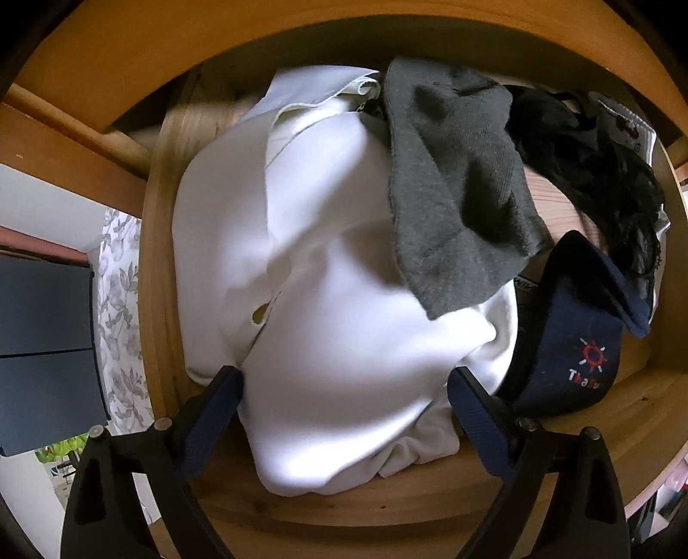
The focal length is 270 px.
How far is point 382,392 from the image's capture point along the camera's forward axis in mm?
93

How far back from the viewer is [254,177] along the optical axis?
95 millimetres

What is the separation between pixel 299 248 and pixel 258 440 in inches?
3.20

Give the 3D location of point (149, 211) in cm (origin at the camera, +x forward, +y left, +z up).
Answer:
(9.6, 9.2, 4.0)

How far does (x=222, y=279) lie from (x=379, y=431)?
3.52 inches

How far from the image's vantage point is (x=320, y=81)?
9.9cm

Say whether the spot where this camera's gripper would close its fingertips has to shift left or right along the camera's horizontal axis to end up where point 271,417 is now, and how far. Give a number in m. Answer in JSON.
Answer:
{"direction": "left", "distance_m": 0.028}

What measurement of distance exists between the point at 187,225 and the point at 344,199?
0.074 metres

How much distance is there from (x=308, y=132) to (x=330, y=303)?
72 millimetres

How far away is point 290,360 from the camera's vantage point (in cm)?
9.3

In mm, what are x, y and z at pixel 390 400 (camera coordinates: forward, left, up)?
(94, -18, -40)

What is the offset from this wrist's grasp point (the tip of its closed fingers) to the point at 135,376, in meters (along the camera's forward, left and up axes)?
(0.229, 0.385, -0.115)

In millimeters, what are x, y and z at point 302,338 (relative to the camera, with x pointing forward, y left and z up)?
(92, 14, -15)

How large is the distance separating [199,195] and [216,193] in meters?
0.012

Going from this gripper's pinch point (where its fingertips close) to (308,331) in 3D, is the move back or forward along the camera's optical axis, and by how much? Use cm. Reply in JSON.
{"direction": "back", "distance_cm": 3.9}

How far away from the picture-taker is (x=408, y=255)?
0.083m

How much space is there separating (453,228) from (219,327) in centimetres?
10.1

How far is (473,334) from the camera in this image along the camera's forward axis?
9.5 centimetres

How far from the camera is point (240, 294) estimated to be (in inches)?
3.93

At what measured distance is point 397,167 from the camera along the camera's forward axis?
0.085m

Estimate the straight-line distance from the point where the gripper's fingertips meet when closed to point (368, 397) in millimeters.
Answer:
39

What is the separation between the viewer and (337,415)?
9.3cm
